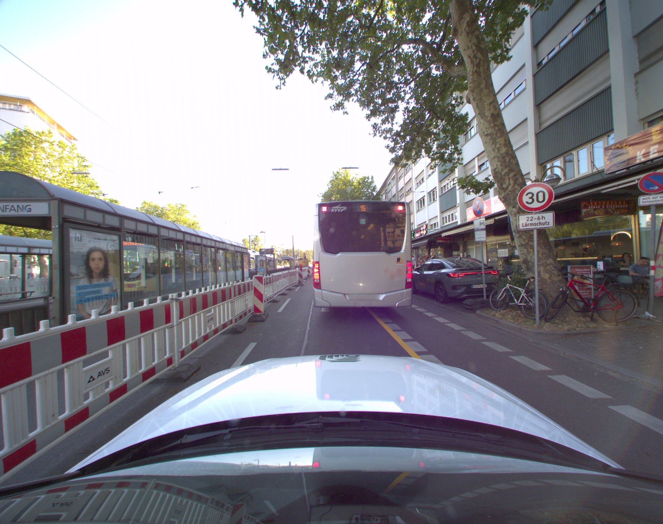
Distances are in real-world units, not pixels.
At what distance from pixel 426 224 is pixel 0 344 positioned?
27678 millimetres

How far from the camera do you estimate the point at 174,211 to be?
58.4 metres

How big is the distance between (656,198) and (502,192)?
6.42m

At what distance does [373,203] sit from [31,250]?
1597 centimetres

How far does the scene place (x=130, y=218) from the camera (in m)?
6.06

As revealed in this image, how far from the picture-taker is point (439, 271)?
8.97 m

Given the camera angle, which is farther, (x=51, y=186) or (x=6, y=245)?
(x=6, y=245)

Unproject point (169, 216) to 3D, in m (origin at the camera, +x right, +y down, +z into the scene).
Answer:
(-38.33, -9.95, 57.22)

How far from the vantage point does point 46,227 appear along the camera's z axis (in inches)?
222

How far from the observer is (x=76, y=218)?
15.5 feet

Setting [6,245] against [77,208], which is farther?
[6,245]

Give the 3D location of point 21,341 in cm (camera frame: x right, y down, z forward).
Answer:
(-476, 121, 375)

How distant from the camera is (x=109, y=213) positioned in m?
5.38

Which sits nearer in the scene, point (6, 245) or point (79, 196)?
point (79, 196)

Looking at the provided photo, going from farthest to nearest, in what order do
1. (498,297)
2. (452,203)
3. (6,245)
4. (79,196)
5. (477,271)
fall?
1. (452,203)
2. (6,245)
3. (477,271)
4. (498,297)
5. (79,196)

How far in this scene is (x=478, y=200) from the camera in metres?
7.28

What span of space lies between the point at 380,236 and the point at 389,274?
3.10ft

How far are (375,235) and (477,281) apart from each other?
426 centimetres

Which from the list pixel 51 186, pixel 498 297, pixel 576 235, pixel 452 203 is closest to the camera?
pixel 51 186

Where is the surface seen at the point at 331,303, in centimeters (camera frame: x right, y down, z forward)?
(-12, 106, 621)

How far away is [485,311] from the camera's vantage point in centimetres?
673

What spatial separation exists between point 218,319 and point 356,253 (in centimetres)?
339

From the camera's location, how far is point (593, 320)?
5.21m
